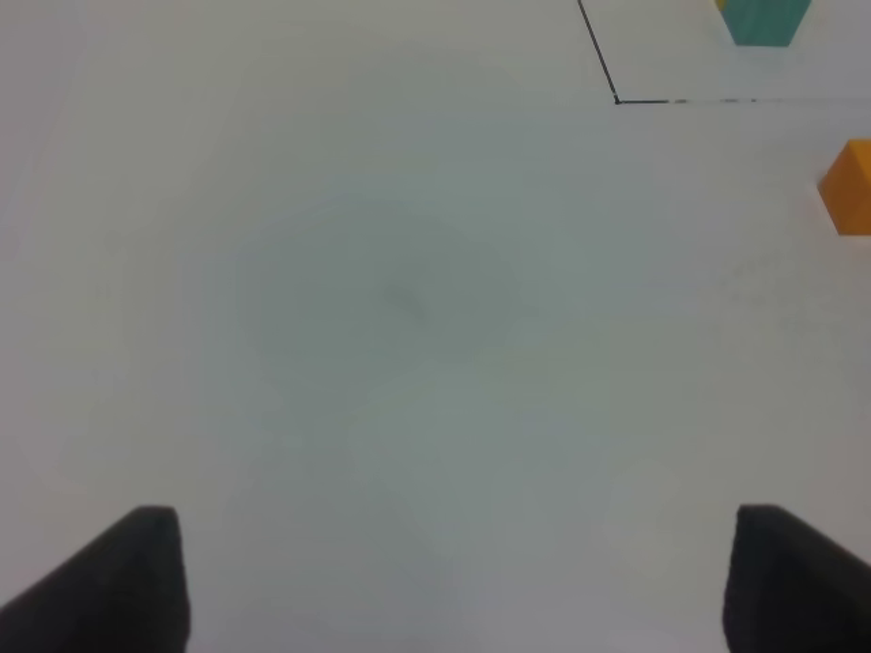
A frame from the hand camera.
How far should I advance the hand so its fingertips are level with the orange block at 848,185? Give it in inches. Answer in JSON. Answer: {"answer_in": 14.6}
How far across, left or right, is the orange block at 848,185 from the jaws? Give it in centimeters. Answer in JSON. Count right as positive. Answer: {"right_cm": 23.3}
